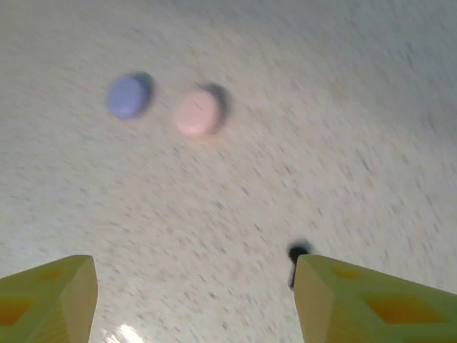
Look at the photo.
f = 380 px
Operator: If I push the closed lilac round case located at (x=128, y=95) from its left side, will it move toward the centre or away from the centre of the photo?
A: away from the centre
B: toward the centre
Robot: B
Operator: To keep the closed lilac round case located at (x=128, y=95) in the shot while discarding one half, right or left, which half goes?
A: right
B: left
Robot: A
